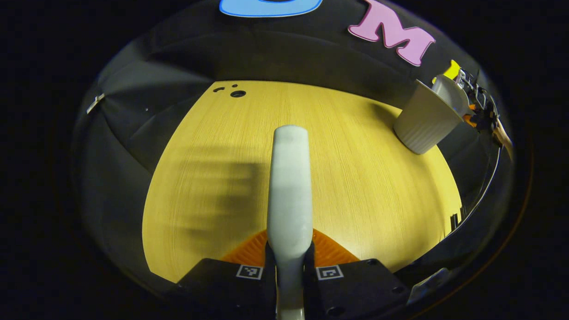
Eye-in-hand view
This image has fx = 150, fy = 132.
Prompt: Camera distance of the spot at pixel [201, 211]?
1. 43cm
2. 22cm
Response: 2

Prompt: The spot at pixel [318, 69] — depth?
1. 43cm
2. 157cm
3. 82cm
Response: 1

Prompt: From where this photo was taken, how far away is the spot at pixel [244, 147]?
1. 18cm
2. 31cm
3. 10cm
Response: 2

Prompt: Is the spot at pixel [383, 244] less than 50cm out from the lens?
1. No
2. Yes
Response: 2

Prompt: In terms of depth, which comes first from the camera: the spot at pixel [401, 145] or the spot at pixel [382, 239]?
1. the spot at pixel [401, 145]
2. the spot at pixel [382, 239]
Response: 2

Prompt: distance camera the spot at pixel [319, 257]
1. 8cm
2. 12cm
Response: 1

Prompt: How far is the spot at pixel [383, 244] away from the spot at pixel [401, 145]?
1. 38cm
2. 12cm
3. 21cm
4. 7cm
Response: 1

